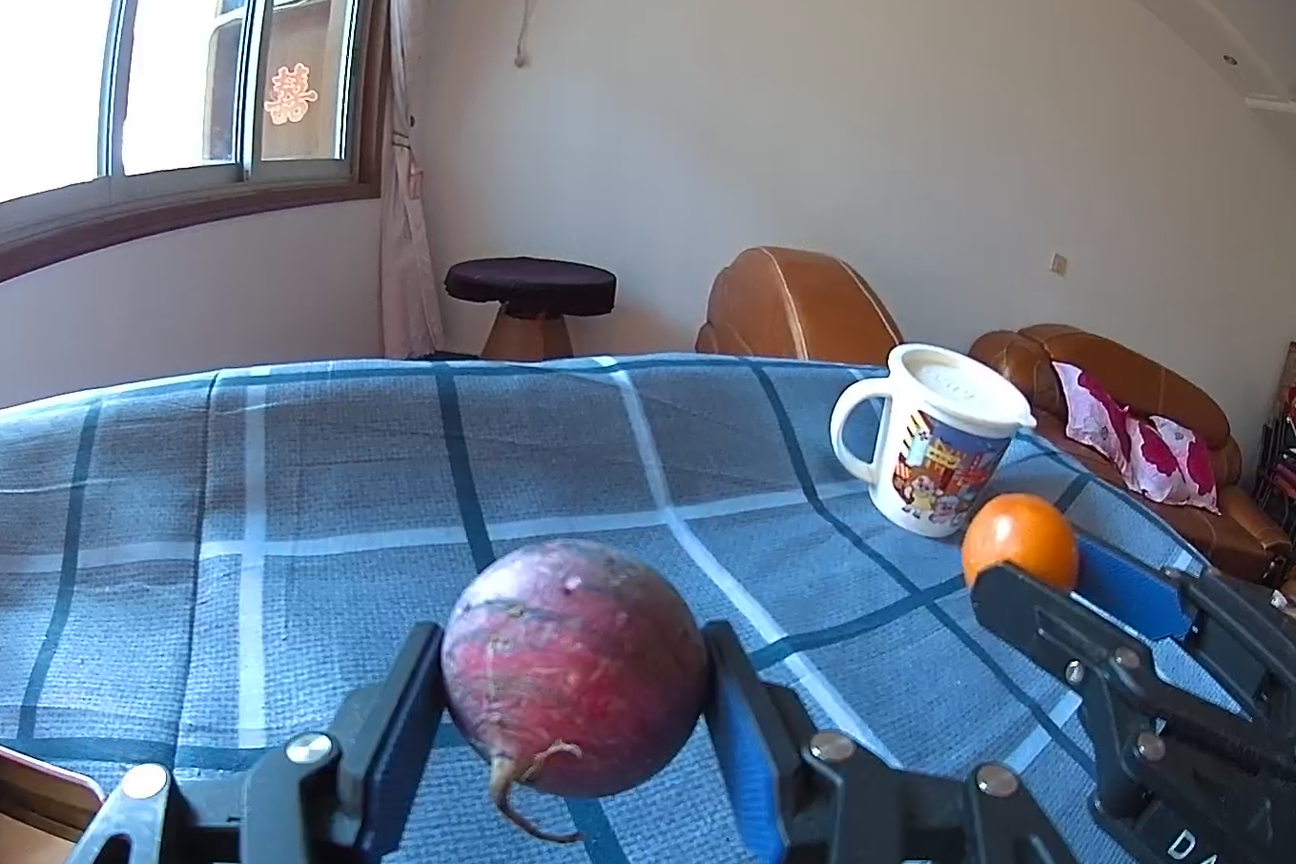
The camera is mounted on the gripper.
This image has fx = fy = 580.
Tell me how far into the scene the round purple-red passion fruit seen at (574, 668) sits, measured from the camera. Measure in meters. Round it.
About 0.09 m.
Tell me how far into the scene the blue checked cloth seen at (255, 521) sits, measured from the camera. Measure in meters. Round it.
About 0.25 m.
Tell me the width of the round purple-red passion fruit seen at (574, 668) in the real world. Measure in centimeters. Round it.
About 5 cm.
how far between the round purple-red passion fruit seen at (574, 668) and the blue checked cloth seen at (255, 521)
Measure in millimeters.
About 221 mm.
